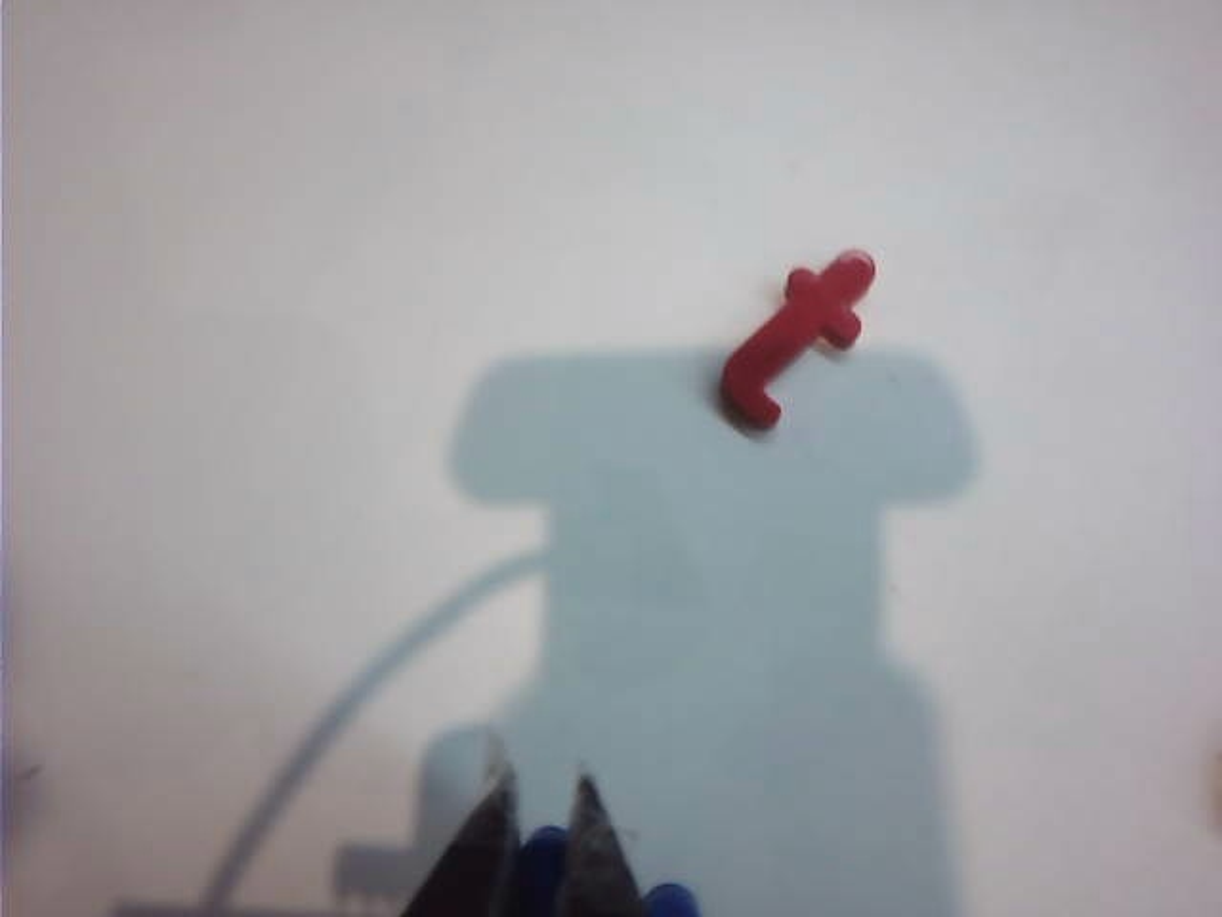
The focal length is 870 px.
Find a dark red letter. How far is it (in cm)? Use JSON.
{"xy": [795, 339], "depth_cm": 13.8}
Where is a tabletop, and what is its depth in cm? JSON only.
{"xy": [230, 287], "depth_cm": 15.3}
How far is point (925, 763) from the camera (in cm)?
13.2
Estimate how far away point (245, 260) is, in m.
0.154
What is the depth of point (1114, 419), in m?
0.136
